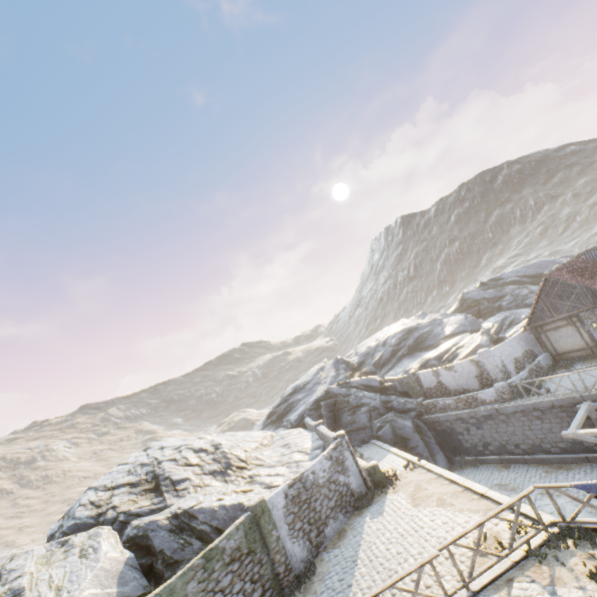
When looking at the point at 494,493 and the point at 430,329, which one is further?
the point at 430,329

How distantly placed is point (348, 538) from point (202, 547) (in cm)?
597

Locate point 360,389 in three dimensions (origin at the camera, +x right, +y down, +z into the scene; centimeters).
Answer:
(531, 791, 2777)

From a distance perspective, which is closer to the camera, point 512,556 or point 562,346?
point 512,556

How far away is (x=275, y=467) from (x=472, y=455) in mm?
13226

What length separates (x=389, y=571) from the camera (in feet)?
35.1

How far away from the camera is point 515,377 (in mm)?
20685

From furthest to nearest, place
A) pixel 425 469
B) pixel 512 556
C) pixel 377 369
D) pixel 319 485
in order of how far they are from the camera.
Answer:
pixel 377 369, pixel 425 469, pixel 319 485, pixel 512 556

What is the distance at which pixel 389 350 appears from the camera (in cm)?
3622

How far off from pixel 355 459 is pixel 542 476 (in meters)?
10.1

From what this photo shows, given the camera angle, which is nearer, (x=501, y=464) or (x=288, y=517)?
(x=288, y=517)

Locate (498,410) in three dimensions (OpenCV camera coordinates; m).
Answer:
(12.33, 6.95, 19.94)

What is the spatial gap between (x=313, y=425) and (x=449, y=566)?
15.0 metres

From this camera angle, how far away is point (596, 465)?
16237mm

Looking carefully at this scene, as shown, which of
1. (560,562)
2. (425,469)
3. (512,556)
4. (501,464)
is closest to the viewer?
(560,562)

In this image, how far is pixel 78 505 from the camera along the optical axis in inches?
689

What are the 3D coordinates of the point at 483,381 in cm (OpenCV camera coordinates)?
(1235, 559, 2158)

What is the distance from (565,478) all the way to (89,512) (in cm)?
2435

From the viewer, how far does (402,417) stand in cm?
2477

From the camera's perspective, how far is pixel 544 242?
75.8 m

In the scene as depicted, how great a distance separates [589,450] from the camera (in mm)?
16642

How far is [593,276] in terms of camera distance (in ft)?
67.8

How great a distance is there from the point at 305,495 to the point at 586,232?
3148 inches
